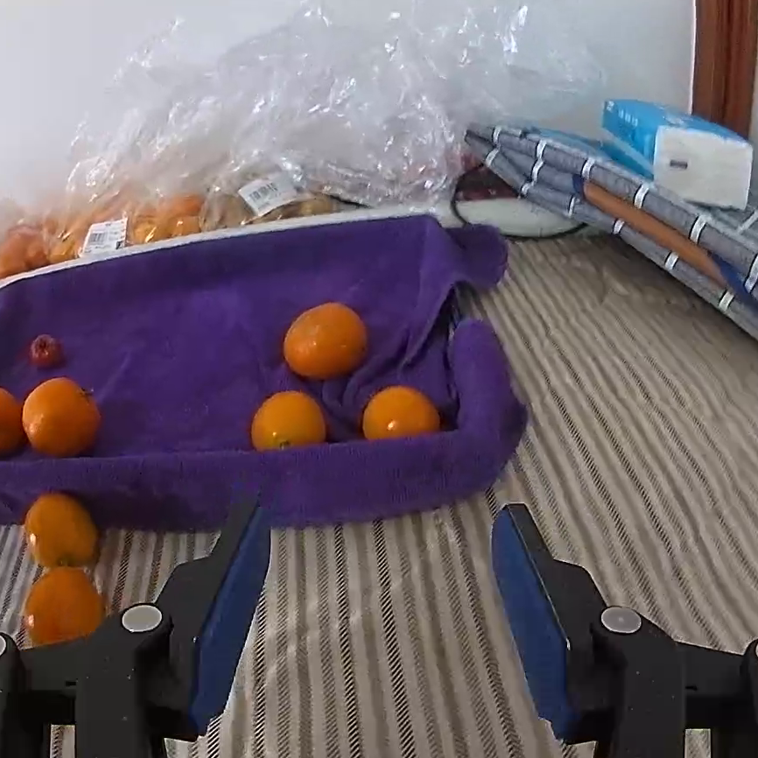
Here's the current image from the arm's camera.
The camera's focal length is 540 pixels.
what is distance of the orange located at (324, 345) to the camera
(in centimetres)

25.6 centimetres.

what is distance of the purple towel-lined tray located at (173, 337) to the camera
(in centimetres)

31.9 centimetres.

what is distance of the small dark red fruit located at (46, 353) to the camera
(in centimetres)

30.1 centimetres.

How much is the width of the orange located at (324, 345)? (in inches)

1.6 inches.

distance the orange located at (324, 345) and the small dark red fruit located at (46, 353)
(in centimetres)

19.4 centimetres.

